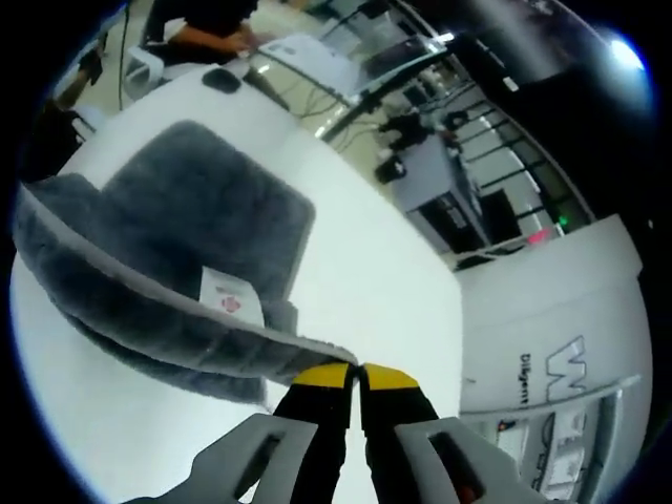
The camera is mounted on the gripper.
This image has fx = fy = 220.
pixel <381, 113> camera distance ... 10.6 ft.
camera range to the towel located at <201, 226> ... 0.8 ft.
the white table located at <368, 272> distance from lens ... 1.5 ft.
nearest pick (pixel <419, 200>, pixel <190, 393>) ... Pixel <190, 393>.
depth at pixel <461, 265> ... 9.2 ft.
